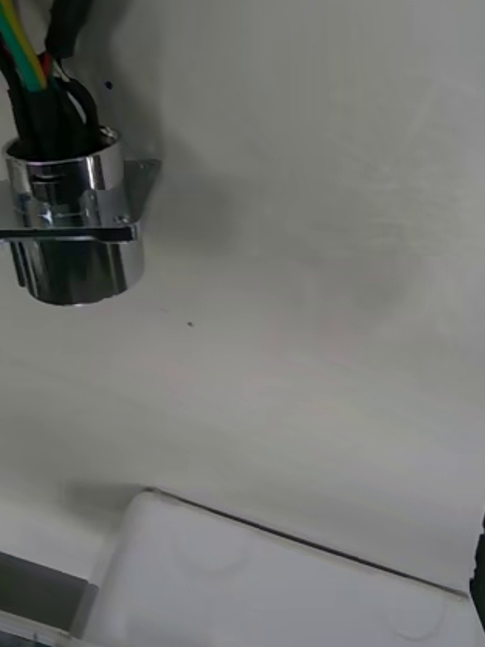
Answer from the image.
Estimate how far from the lens the point at (x=23, y=121) is.
[A] 3.7 centimeters [B] 2.1 centimeters [C] 10.8 centimeters [D] 6.3 centimeters
[C]
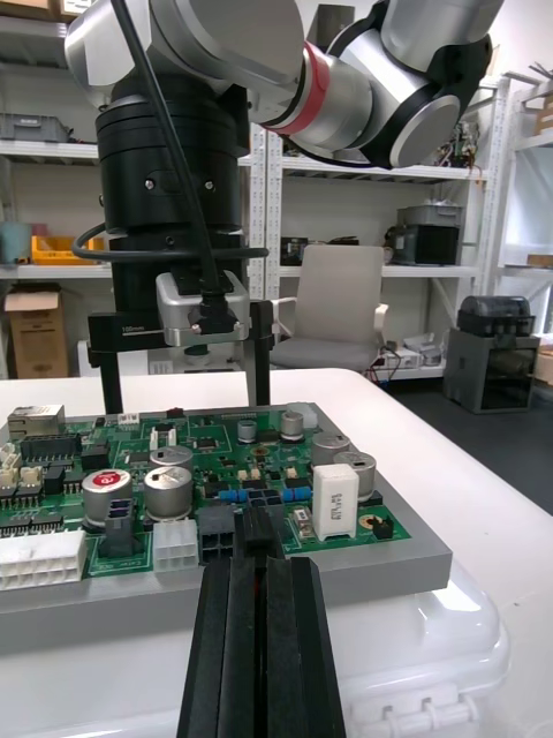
Estimate how far from the lens the point at (x=316, y=177) is.
[A] 287.5 centimeters [B] 551.9 centimeters
[A]
